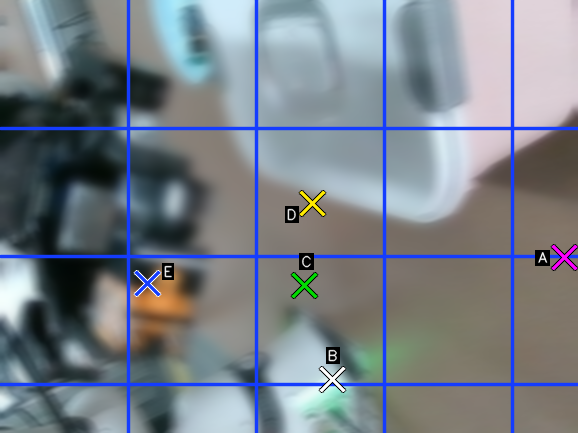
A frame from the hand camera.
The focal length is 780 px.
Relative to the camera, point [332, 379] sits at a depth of 110.6 centimetres.
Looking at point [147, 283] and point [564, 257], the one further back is point [564, 257].
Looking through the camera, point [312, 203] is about 102.7 centimetres away.
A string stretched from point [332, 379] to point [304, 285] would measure 14.5 centimetres.
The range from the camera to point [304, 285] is 115.1 centimetres.
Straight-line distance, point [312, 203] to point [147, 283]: 71.1 centimetres.
